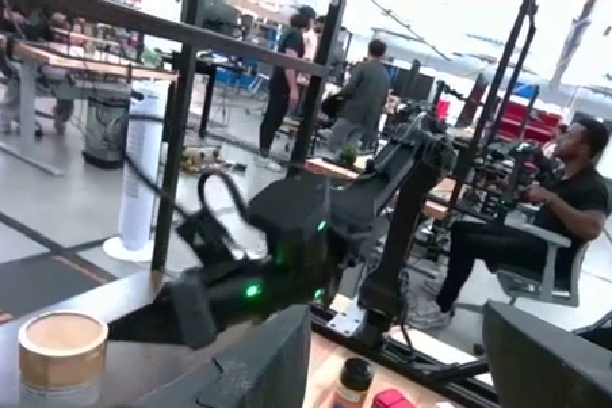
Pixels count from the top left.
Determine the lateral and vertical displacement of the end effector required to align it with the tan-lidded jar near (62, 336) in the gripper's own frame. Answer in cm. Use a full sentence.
The in-plane displacement from the gripper axis to the tan-lidded jar near (62, 336) amounts to 24.8 centimetres to the left and 13.0 centimetres down.
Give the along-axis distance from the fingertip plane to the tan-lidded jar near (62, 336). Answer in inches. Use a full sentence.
Depth-wise, along the approach, the tan-lidded jar near (62, 336) lies in front of the fingers by 8.1 inches.
